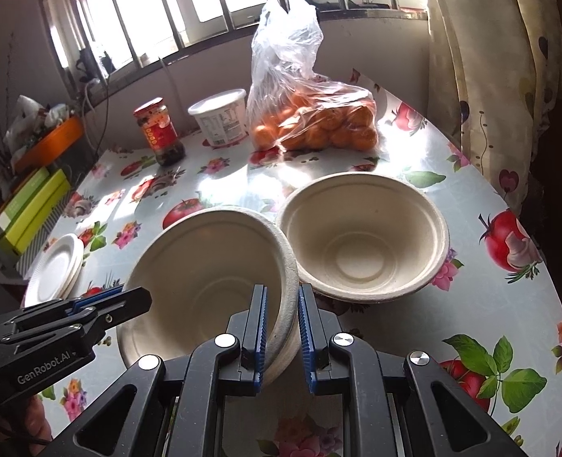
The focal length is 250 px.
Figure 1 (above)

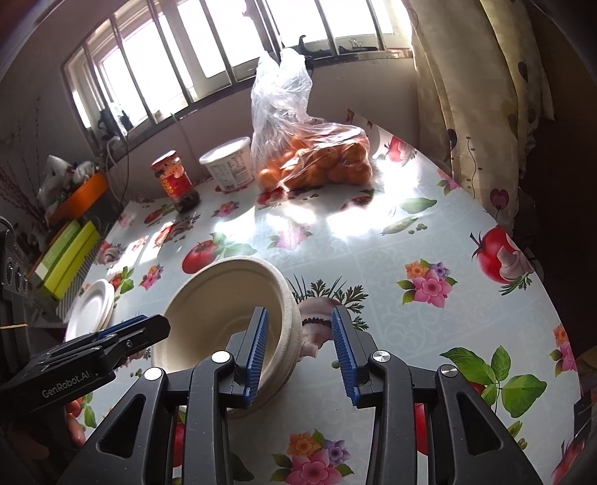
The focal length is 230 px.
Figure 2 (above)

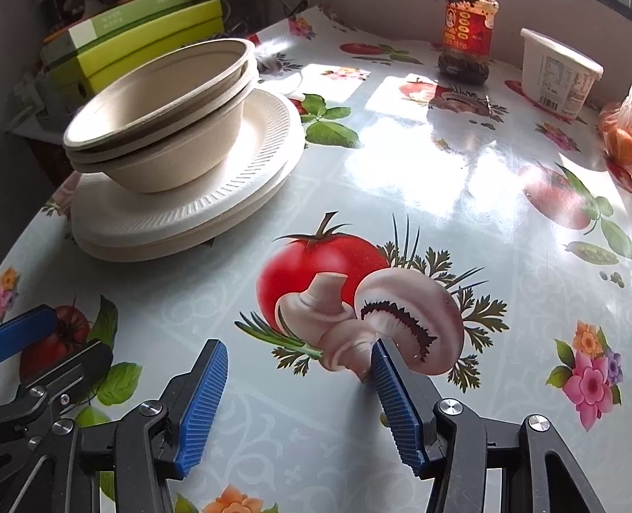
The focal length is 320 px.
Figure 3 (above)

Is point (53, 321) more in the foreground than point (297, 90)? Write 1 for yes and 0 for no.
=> 1
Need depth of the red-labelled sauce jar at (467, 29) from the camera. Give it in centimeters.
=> It's roughly 25.4 cm from the lens.
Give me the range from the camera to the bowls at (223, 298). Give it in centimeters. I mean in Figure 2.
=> Somewhere near 20.1 cm.
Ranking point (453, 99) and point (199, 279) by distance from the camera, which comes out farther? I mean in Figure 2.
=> I think point (453, 99).
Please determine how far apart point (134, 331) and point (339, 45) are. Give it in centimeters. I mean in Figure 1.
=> Straight line: 65.3 cm.
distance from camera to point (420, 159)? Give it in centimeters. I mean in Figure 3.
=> I'd estimate 20.8 cm.
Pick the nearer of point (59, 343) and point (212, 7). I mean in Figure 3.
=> The nearer one is point (59, 343).
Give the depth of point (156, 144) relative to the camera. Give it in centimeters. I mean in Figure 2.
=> I'd say 55.6 cm.
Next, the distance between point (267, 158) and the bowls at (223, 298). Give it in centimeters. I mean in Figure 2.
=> It comes to 27.1 cm.
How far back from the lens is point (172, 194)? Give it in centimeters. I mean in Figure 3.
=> 17.5 cm.
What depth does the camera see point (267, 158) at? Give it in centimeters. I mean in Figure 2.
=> 37.5 cm.
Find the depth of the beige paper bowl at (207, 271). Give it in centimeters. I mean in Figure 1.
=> The depth is 18.5 cm.
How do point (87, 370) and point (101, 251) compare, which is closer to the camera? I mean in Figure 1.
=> Point (87, 370), it seems.
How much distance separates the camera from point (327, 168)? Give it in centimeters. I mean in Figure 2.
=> I'd say 34.4 cm.
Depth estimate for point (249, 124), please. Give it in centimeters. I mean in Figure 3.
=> Roughly 21.5 cm.
